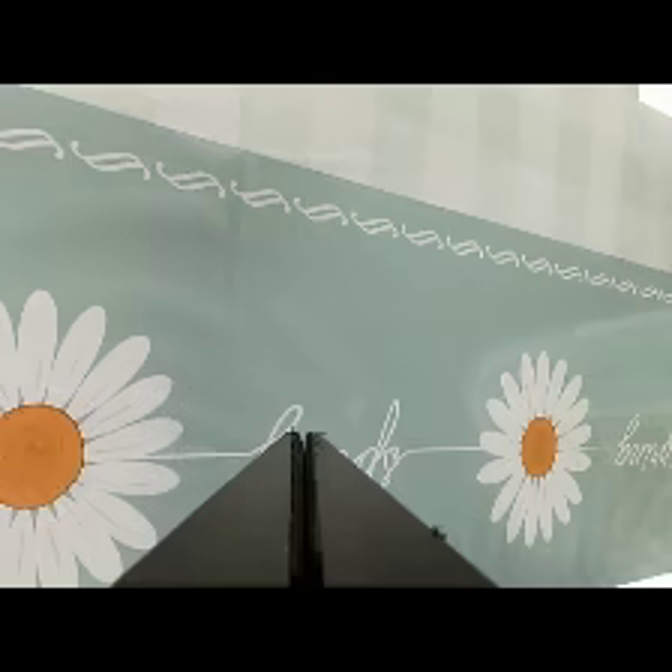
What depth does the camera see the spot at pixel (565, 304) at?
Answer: 46.7 cm.
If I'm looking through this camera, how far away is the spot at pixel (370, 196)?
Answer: 36.2 cm.
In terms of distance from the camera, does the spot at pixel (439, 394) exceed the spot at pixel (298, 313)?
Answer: Yes.
